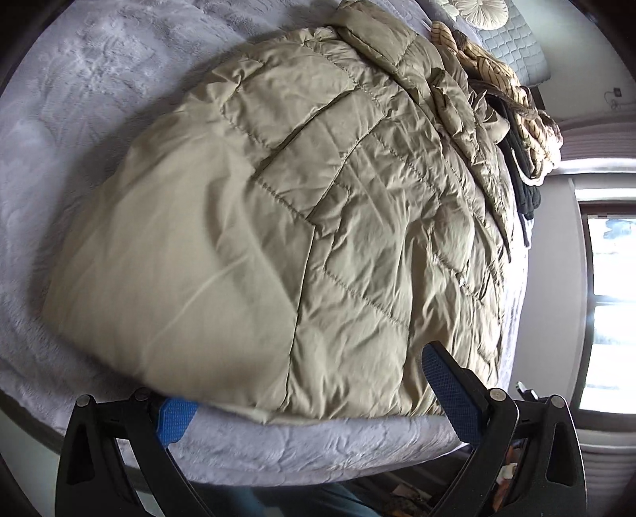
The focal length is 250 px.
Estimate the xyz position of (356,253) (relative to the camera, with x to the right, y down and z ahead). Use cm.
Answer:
(2.1, -1.0, 14.1)

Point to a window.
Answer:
[608,310]

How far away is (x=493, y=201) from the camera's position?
30.8 cm

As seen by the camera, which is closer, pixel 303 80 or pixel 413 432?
pixel 303 80

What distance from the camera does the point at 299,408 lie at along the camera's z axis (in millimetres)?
105

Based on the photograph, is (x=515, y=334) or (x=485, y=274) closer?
(x=485, y=274)

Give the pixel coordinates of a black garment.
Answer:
(525,187)

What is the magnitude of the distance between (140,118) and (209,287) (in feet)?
0.369

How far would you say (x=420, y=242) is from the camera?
0.624ft

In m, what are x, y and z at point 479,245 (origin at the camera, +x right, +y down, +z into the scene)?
(0.210, -0.032, 0.275)

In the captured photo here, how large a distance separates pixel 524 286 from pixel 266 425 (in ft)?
2.881

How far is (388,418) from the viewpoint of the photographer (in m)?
0.163

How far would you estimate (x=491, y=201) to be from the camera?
31.2 cm

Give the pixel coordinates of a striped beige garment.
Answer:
(498,71)

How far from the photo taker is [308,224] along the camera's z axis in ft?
0.412

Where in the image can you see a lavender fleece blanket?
(80, 119)

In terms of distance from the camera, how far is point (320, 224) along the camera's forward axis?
13.0cm

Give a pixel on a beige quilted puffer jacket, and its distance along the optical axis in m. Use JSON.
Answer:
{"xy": [318, 207], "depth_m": 0.131}

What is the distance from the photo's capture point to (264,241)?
109mm

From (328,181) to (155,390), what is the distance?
136 mm

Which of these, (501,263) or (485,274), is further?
(501,263)

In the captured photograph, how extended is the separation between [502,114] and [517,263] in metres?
0.421
